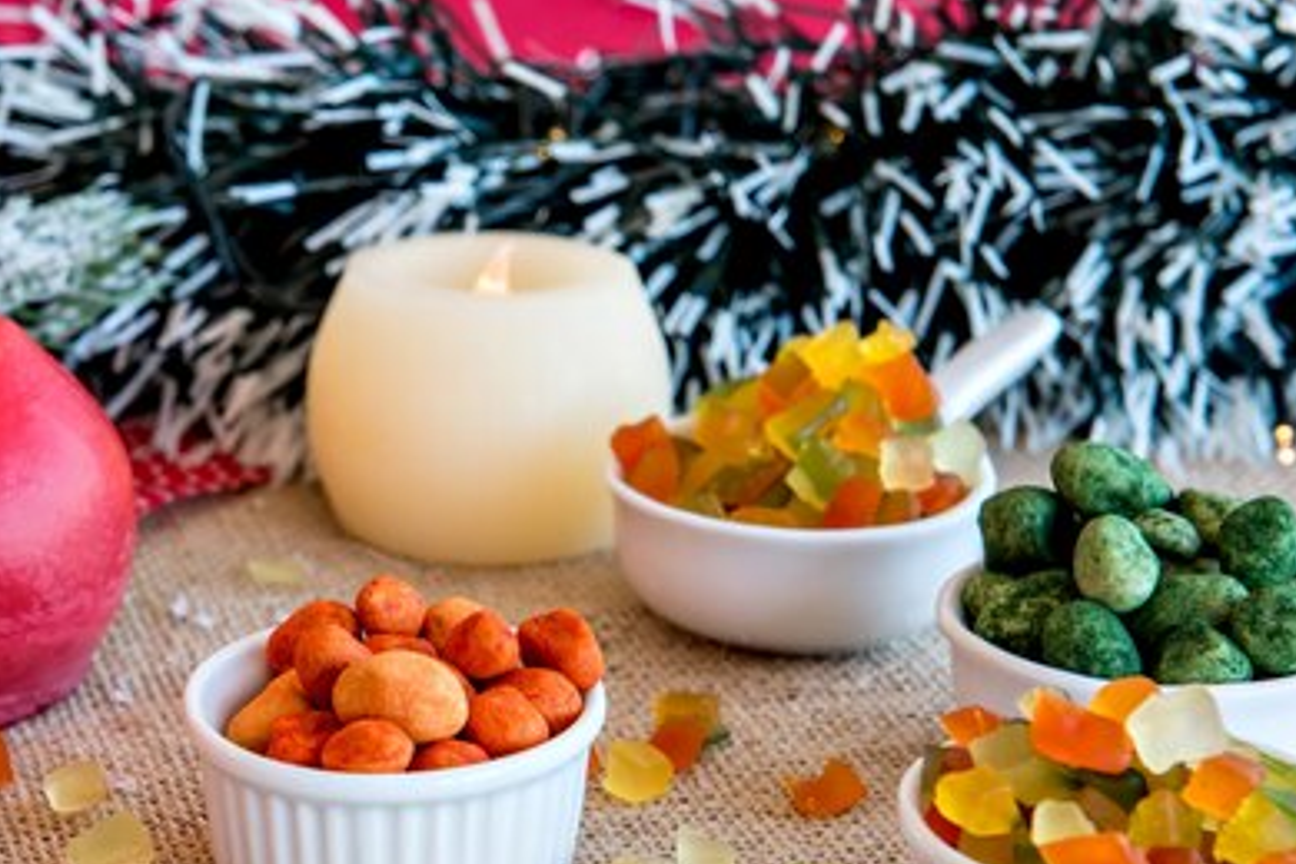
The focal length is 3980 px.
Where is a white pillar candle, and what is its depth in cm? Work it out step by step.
Location: (480, 393)
Edge pixels: (327, 493), (639, 287)
Apparent size = √((639 − 327)² + (493 − 287)²) = 374 px
Real size ≈ 7.5 cm
Distance = focal length × real size / apparent size = 3980 × 7.5 / 374 = 79.8 cm
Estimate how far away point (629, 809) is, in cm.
68.9
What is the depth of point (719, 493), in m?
0.754
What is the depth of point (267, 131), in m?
0.861
